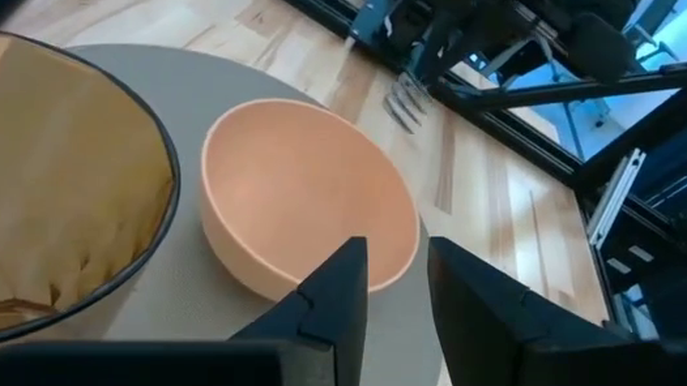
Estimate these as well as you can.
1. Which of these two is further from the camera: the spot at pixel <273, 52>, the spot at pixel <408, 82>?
spot at pixel <408, 82>
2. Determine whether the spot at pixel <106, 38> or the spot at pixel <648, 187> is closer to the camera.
spot at pixel <106, 38>
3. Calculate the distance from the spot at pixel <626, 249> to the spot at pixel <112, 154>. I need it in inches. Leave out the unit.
30.4
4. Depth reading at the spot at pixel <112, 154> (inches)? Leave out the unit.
5.5
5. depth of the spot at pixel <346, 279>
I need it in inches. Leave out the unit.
3.1
